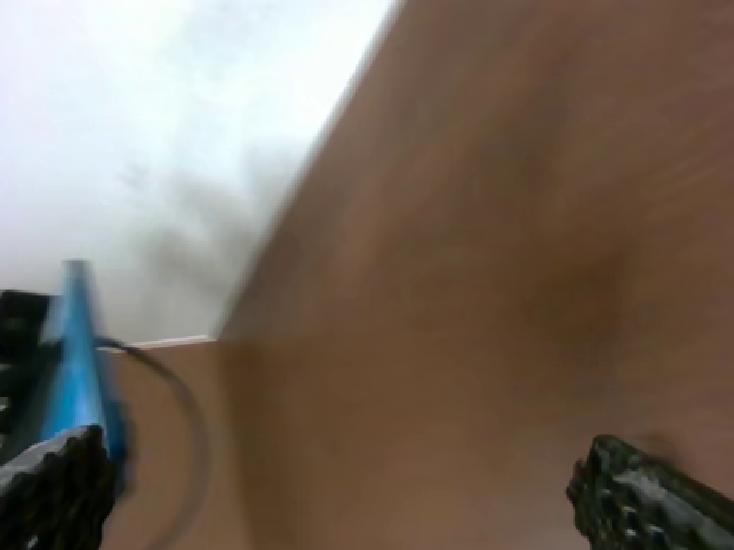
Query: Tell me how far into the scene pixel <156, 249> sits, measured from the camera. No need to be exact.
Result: 631 mm
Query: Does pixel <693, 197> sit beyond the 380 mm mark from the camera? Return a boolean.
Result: false
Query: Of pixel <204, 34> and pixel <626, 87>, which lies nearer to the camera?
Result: pixel <626, 87>
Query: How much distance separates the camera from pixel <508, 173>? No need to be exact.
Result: 317 mm
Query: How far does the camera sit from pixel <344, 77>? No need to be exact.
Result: 446 mm
